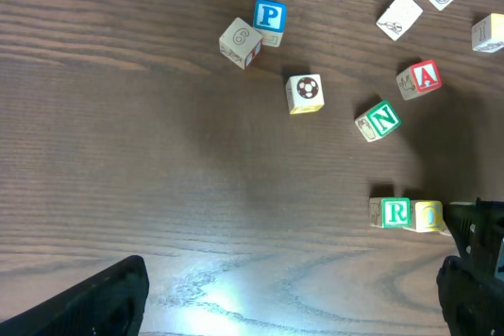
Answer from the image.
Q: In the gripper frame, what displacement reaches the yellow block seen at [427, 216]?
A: 13.8 cm to the right; 10.8 cm down; 18.3 cm forward
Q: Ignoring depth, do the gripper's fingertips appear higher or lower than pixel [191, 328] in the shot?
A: higher
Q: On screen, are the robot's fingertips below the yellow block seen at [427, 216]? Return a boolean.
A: true
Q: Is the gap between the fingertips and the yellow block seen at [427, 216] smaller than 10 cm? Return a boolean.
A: false
